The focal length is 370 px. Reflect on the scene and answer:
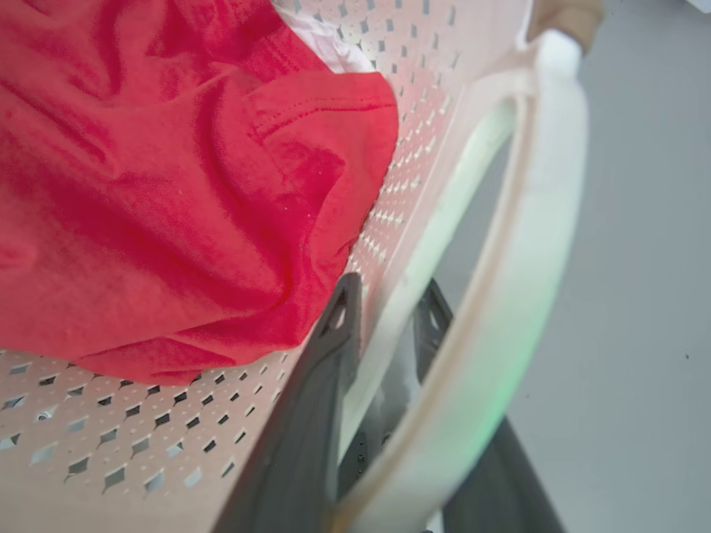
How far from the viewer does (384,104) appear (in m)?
0.18

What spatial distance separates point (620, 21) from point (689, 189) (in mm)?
198

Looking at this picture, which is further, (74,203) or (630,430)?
(630,430)

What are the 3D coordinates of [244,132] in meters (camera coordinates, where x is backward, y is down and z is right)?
(-0.172, -0.062, -0.051)

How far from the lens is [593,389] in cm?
36.3

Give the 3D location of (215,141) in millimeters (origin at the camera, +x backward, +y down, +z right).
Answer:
(-172, -58, -64)

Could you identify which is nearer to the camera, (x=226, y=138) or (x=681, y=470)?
(x=226, y=138)

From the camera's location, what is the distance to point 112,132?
0.524ft

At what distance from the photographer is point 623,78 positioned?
14.37 inches

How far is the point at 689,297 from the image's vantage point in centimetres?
37.7

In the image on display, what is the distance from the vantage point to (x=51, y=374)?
0.16 meters

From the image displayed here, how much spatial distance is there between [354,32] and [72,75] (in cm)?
13.3

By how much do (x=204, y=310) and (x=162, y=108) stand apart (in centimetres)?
9.1

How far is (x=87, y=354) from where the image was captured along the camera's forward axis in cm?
15.5

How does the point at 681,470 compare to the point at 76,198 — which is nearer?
the point at 76,198

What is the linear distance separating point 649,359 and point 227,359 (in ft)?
1.44

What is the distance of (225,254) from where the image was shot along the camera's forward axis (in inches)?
6.58

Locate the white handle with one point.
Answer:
(538,223)
